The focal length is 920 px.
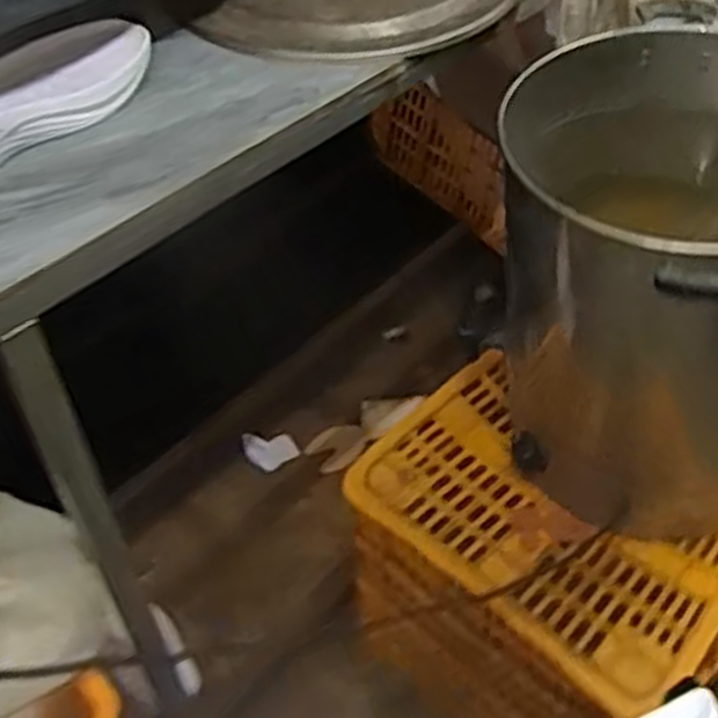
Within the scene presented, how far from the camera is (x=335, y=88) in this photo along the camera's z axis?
33.00 inches

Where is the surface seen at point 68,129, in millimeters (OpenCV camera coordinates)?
(-251, -203, 806)

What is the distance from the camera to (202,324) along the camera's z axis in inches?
73.06

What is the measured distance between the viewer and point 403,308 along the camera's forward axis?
6.105ft

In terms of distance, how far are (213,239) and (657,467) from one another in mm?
985

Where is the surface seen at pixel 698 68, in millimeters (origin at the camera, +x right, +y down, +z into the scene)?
(407, -347, 1034)

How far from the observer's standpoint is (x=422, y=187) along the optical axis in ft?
6.317

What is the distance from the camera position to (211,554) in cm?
167.3

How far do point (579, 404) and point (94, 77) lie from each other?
707 mm

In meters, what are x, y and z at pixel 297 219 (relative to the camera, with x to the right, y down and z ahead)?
(-0.127, -0.301, 1.939)

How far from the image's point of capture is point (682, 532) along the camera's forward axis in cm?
110.8

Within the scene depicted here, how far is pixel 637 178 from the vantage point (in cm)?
112.8

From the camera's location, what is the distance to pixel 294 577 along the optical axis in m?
1.656

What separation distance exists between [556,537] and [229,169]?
653 mm

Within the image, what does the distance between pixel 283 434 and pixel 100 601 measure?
847mm

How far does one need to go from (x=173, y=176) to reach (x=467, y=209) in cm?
116.7

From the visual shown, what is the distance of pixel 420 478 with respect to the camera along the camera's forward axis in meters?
1.229
